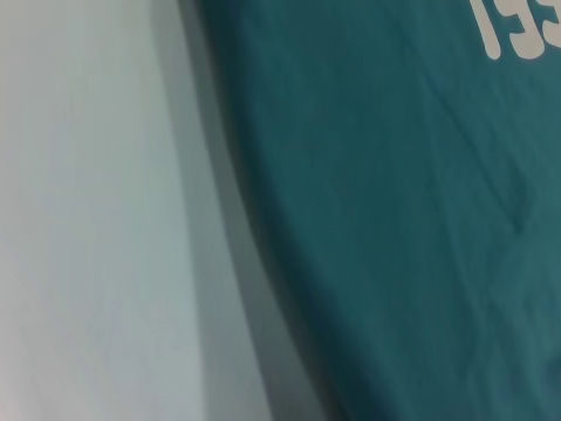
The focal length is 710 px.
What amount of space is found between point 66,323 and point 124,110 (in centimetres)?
5.5

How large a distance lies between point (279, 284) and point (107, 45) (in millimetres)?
80

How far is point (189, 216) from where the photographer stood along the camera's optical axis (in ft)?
0.61

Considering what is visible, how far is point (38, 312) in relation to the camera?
0.15 metres

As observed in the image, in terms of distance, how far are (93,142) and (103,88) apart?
1.5 centimetres

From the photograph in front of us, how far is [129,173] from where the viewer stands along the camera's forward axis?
17.6 cm

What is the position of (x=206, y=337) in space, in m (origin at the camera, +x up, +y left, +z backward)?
(-0.032, 0.019, -0.182)

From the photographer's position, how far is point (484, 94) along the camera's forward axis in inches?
11.39

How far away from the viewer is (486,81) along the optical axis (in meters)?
0.29

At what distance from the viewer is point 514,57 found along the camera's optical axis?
0.31m

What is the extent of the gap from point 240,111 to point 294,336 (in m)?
0.07

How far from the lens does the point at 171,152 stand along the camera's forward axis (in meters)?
0.19

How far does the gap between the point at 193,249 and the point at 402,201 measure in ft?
0.27

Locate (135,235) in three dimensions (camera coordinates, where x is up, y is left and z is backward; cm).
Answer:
(-0.6, 3.5, -17.3)

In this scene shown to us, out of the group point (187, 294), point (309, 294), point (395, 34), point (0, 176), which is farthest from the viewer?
point (395, 34)

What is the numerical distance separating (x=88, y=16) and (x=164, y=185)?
0.05m

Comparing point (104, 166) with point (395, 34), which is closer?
point (104, 166)

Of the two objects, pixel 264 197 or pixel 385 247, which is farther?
pixel 385 247

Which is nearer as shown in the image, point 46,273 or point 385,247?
point 46,273

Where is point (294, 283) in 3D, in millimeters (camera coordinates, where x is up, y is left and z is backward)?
(-21, -4, -205)

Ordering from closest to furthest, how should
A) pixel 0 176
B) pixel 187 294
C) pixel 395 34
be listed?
pixel 0 176 < pixel 187 294 < pixel 395 34

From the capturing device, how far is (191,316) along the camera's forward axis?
180 mm

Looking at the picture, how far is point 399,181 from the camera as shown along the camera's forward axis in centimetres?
23.8
